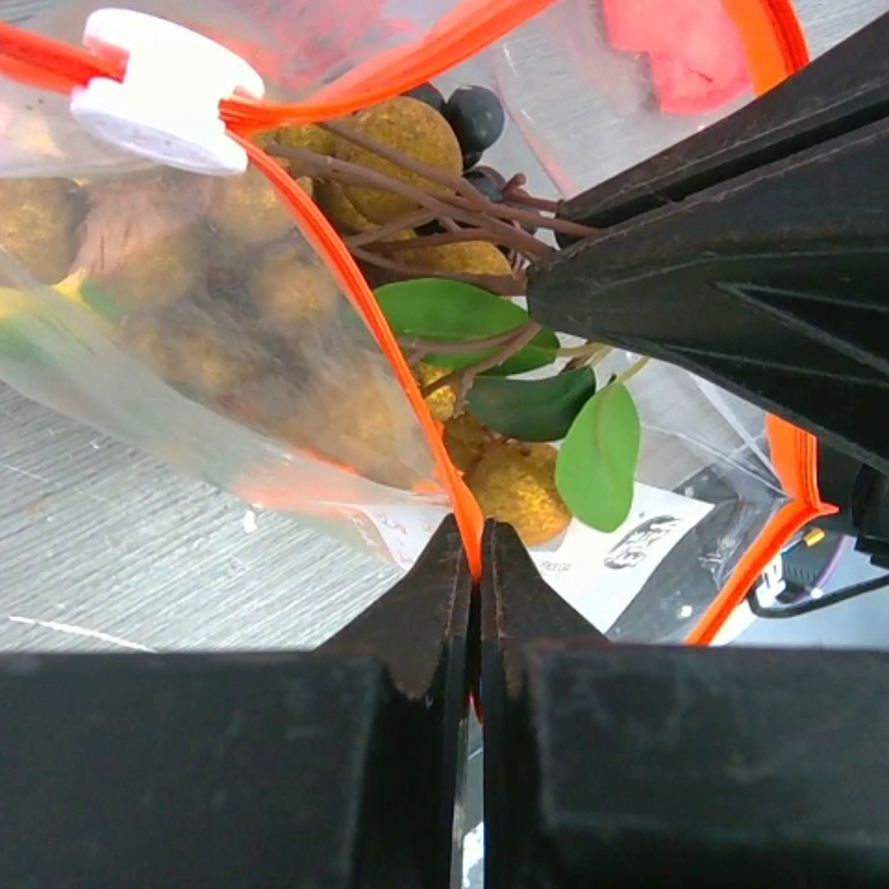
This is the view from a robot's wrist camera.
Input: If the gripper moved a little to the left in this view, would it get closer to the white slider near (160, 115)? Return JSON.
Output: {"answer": "yes"}
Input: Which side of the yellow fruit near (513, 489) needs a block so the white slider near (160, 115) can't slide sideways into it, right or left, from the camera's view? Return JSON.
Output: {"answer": "left"}
